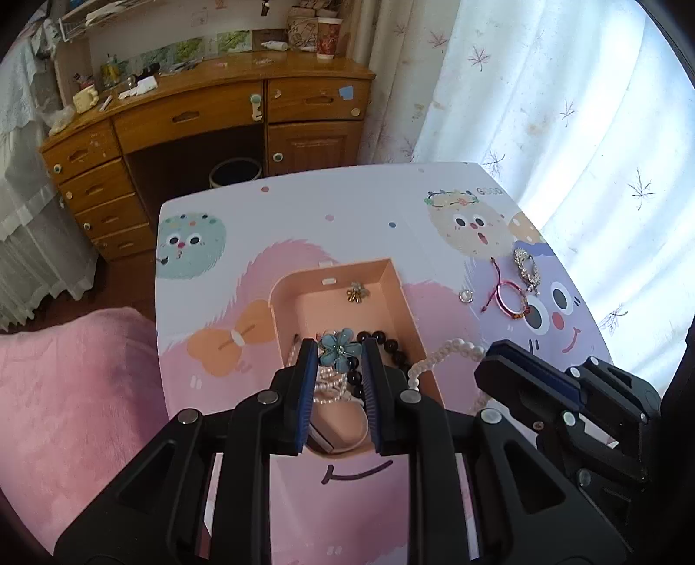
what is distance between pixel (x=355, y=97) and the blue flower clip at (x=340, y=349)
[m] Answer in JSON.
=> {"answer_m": 0.861}
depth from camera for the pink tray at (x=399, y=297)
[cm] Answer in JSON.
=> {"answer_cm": 26.6}
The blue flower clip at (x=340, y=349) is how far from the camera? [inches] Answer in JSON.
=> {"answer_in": 4.7}
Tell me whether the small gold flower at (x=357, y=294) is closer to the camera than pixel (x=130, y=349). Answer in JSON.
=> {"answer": true}
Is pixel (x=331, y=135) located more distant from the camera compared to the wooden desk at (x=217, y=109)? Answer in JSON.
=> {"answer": true}
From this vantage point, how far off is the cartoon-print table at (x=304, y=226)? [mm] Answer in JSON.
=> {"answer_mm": 353}
